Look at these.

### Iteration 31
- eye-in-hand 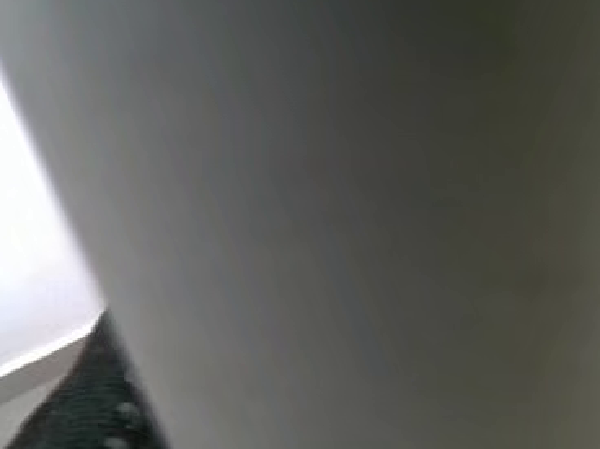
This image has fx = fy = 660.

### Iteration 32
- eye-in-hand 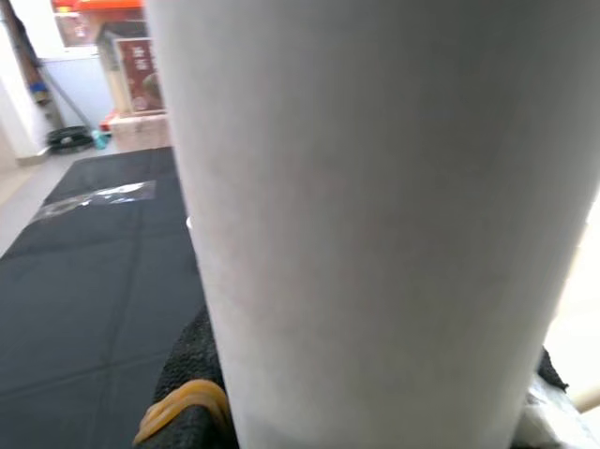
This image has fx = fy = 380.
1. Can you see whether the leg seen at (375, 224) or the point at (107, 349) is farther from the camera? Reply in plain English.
Comparing the leg seen at (375, 224) with the point at (107, 349), the object at greater depth is the point at (107, 349).
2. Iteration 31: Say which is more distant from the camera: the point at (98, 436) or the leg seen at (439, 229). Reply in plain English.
As for the point at (98, 436) and the leg seen at (439, 229), the farther away is the point at (98, 436).
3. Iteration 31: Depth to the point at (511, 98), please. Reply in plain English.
By my estimate, the point at (511, 98) is 40 mm from the camera.
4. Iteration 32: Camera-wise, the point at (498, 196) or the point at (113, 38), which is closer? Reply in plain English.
Of the point at (498, 196) and the point at (113, 38), nearest the camera position is the point at (498, 196).
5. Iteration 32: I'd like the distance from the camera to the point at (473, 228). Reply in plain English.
The camera is separated from the point at (473, 228) by 43 mm.
